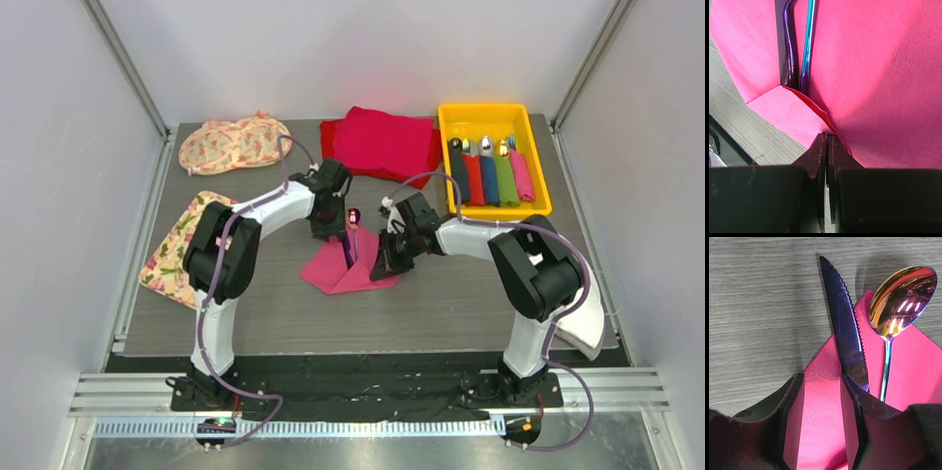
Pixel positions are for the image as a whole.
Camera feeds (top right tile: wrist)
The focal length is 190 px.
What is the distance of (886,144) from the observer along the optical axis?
119 millimetres

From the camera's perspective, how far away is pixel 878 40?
0.308ft

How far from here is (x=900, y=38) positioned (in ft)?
0.285

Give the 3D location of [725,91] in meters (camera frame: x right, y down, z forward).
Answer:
(-0.133, -0.033, 0.256)

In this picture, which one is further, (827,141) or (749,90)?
(749,90)

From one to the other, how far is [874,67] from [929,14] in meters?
0.034

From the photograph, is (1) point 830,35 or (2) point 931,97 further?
(1) point 830,35

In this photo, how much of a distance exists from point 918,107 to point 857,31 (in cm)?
5.1

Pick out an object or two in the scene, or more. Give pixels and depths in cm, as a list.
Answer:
- napkin (894,73): 9.6 cm

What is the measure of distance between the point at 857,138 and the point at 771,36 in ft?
0.324

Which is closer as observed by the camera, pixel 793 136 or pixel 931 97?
pixel 931 97

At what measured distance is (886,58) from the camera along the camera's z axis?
0.312 feet

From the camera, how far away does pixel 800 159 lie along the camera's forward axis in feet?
0.307

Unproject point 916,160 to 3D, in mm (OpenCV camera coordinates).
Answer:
(54, 26, 109)

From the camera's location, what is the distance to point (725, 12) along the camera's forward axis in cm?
17.0

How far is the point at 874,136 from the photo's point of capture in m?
0.122

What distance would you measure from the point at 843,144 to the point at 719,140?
338 millimetres

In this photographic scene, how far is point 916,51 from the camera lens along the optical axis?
85mm
